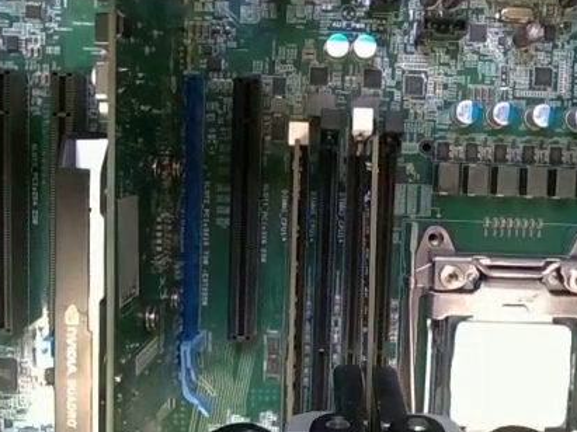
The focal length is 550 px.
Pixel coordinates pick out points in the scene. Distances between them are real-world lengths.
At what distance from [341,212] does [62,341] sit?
0.098 metres

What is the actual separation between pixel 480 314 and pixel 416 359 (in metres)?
0.028

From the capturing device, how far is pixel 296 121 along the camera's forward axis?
0.572 feet

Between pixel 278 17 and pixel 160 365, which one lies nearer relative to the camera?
pixel 160 365

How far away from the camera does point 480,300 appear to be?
190 millimetres

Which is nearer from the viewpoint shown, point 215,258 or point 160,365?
point 160,365

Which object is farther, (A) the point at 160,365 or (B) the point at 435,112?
(B) the point at 435,112

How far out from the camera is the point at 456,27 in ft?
0.600

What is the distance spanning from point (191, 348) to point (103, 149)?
0.086 m

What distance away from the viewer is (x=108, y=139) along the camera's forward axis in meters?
0.126

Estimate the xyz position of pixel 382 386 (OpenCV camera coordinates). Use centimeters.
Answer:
(2.3, 4.2, 13.5)

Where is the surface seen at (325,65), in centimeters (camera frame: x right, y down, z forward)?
(1.3, -5.3, 19.2)

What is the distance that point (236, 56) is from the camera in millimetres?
193

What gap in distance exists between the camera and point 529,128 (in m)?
0.191

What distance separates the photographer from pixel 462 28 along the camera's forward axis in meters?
0.182

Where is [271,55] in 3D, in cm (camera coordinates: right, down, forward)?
(-0.6, -5.6, 19.3)

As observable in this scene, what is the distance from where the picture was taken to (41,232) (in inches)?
7.85

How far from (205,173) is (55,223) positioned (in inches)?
2.86

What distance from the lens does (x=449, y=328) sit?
0.191 meters

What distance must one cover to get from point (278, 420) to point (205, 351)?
37 millimetres

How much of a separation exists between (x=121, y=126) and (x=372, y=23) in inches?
4.03
